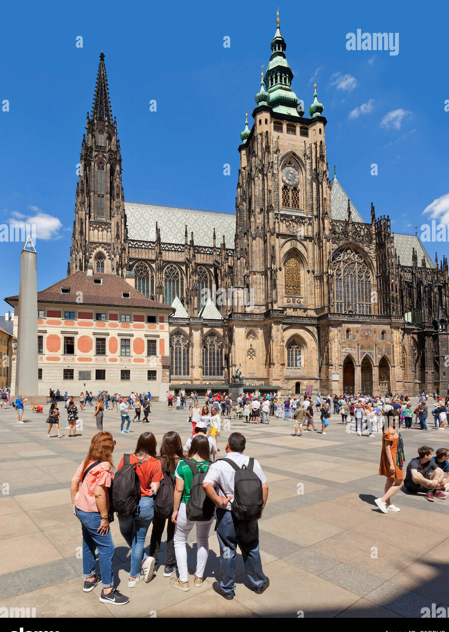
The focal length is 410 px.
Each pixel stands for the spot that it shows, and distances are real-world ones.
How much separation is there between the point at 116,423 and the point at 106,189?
3991 centimetres

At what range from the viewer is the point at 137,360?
37009mm

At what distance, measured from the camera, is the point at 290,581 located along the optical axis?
4277mm

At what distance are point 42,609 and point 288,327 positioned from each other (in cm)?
4445

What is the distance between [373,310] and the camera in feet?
171

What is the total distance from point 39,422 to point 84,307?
55.3 ft

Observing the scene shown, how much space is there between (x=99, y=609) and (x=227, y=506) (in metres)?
1.44

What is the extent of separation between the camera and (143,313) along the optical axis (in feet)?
123

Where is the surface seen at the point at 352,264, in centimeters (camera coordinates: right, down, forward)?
(1605, -640, 5194)

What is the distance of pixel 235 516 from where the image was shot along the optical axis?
13.0 ft

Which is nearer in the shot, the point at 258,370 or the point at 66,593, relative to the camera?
the point at 66,593

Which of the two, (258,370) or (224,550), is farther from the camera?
(258,370)

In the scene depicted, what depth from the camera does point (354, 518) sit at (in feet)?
20.5

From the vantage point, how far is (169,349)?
4500 centimetres

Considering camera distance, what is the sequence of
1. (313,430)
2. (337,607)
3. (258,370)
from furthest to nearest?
(258,370)
(313,430)
(337,607)

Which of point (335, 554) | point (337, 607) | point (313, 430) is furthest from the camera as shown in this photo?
point (313, 430)

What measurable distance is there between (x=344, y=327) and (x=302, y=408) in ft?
106

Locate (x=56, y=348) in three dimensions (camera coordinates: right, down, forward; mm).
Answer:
(-14035, 2708, 34626)

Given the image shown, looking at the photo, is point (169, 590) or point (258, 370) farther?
point (258, 370)

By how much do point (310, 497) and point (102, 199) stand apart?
51142 millimetres

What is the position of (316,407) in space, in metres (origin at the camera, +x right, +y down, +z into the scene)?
(6.13, 6.11, 27.61)

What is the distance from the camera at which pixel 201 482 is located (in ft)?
13.1

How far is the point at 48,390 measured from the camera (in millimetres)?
34277
